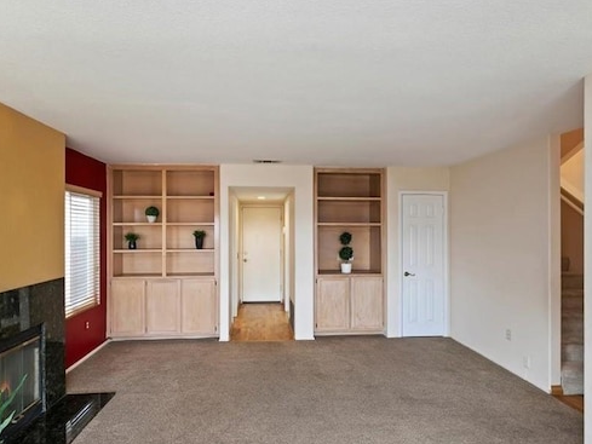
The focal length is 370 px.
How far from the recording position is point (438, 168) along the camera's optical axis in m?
5.51

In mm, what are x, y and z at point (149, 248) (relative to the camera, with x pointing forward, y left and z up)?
(5415, 2153, -394)

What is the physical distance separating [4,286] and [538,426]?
13.5 ft

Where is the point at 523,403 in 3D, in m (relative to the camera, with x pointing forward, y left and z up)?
(3.30, -2.00, -1.60)

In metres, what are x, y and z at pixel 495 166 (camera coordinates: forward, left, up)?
(4.44, -2.32, 0.64)

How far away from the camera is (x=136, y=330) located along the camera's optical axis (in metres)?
5.06

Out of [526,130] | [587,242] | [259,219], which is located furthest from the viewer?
[259,219]

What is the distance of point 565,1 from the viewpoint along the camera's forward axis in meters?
1.50

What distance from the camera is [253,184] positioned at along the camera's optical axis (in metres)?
5.21

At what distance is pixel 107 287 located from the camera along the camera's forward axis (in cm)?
502

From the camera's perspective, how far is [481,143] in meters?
3.96

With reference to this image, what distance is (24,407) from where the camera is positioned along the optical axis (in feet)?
9.44

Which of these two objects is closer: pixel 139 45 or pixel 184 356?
pixel 139 45

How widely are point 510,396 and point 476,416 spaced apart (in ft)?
2.05

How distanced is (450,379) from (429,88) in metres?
2.93

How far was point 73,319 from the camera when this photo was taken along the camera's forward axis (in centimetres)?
410

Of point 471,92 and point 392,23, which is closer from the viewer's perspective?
point 392,23

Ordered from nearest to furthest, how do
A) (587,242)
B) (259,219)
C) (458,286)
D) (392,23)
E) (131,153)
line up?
1. (392,23)
2. (587,242)
3. (131,153)
4. (458,286)
5. (259,219)

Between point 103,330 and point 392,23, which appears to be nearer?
point 392,23

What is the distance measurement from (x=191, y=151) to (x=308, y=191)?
1.74 meters

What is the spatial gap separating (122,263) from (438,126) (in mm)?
4527

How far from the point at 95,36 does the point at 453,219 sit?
16.2 feet

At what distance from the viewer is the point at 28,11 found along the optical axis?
150cm
